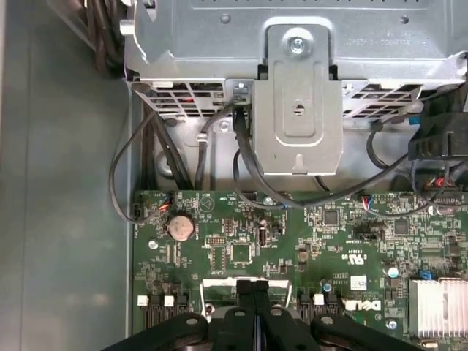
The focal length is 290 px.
1. Tell me the width of the round silver coin battery located at [181, 227] in the real world.
0.021m wide.
2. Could you estimate how far the round silver coin battery located at [181, 227] is from the camera?
That's 0.233m.
